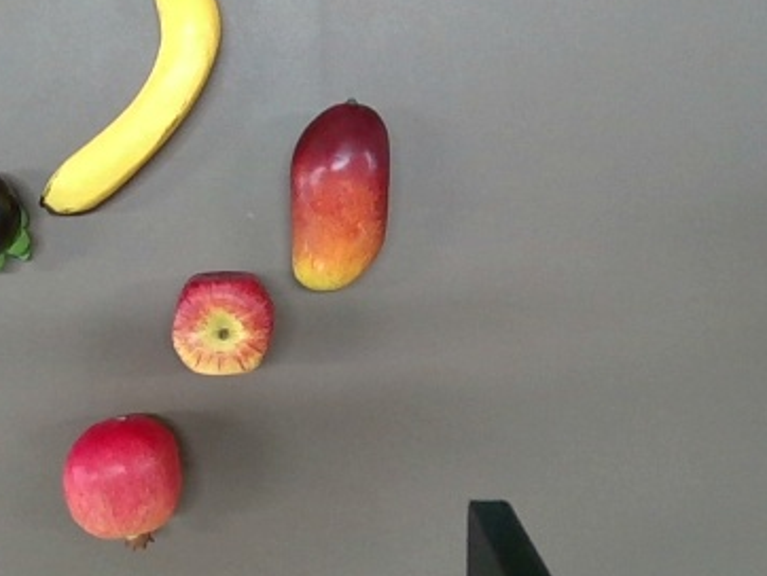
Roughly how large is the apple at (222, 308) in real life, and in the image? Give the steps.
Real size ≈ 6.3 cm
Edge pixels: (222, 272), (222, 373)
Size in the image = 373 - 272 = 101 px
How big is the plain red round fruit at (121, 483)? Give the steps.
Real size ≈ 7.6 cm
Edge pixels: (121, 416), (121, 538)
Size in the image = 538 - 416 = 122 px
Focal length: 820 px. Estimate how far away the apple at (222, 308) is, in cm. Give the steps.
Distance = focal length × real size / size in the image = 820 × 6.3 / 101 = 51.1 cm
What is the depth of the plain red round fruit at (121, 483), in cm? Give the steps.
Distance = focal length × real size / size in the image = 820 × 7.6 / 122 = 51.1 cm
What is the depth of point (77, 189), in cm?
52.6
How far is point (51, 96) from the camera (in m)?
0.548
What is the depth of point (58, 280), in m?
0.563
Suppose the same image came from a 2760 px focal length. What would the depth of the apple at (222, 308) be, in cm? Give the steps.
Distance = focal length × real size / size in the image = 2760 × 6.3 / 101 = 172.2 cm
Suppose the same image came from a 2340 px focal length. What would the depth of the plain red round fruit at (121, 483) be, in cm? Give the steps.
Distance = focal length × real size / size in the image = 2340 × 7.6 / 122 = 145.8 cm
